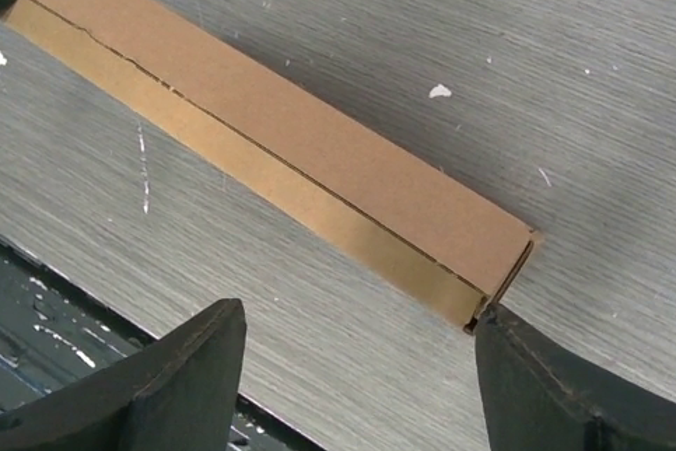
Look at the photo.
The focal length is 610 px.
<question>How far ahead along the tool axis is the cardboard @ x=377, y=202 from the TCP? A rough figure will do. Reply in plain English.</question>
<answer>The approach-axis offset between the TCP and the cardboard @ x=377, y=202 is 3 centimeters.</answer>
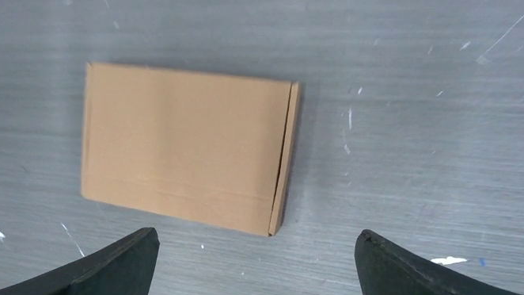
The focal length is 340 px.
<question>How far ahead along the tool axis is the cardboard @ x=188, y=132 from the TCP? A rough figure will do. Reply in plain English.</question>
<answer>The approach-axis offset between the TCP and the cardboard @ x=188, y=132 is 16 centimeters.</answer>
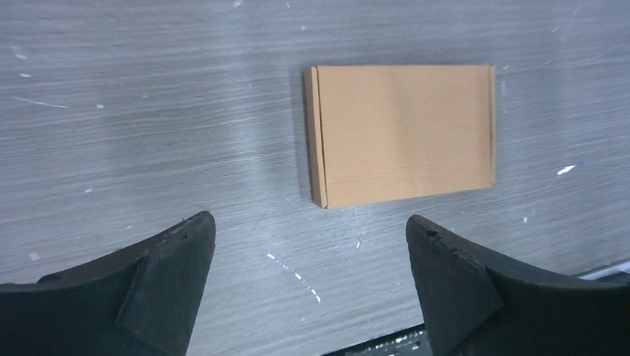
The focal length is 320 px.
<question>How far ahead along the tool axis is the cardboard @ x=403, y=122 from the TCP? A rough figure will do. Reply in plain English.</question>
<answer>The approach-axis offset between the TCP and the cardboard @ x=403, y=122 is 16 centimeters.</answer>
